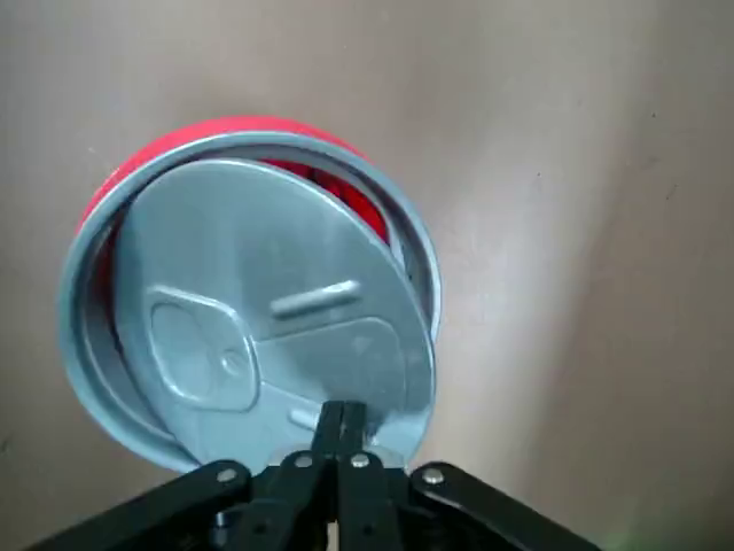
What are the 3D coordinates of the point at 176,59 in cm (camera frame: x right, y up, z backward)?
(-14.5, 16.8, -33.2)

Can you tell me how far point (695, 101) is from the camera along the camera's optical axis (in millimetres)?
496

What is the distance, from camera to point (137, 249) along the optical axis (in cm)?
16.2

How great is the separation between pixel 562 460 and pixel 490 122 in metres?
0.45

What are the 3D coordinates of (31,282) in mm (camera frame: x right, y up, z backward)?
(-263, -1, -344)

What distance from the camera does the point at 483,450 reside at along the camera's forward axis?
1.781 feet

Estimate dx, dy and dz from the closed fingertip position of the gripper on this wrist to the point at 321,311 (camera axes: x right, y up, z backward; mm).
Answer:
(-8, 40, -1)

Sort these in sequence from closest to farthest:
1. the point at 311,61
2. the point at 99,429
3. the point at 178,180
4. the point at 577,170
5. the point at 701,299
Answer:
the point at 178,180 < the point at 311,61 < the point at 99,429 < the point at 577,170 < the point at 701,299

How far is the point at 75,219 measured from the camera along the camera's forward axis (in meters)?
0.34

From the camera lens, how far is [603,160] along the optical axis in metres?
0.48

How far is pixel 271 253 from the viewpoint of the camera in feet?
0.50

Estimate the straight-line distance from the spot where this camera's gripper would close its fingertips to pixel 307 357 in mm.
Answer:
28

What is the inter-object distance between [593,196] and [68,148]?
49.7 cm

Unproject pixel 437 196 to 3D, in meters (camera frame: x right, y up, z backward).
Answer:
(0.066, 0.082, -0.430)

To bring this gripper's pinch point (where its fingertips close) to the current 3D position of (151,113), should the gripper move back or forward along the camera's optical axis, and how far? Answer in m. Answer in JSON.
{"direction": "forward", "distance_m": 0.181}

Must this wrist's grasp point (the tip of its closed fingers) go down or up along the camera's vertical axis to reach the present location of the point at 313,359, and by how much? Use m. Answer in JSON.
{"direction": "up", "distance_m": 0.022}

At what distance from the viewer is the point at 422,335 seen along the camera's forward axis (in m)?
0.15

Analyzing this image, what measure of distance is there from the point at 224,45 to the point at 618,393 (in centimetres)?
60.7

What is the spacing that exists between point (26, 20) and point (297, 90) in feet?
0.61

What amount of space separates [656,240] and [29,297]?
2.121 ft

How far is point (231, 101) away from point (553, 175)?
324 mm

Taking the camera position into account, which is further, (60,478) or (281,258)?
(60,478)

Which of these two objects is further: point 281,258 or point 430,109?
point 430,109

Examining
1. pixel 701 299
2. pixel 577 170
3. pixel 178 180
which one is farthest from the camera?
pixel 701 299

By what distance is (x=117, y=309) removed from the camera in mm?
174

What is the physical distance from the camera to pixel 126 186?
14.9cm
